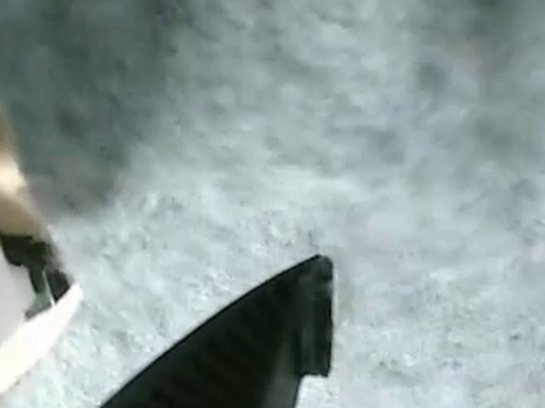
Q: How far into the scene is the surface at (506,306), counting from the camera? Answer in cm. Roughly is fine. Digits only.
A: 16
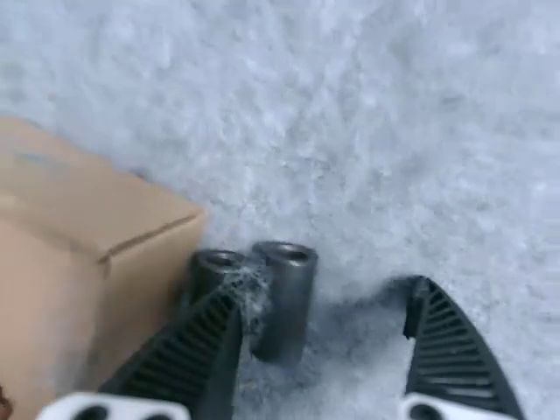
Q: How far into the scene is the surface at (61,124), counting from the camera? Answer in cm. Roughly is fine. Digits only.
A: 16
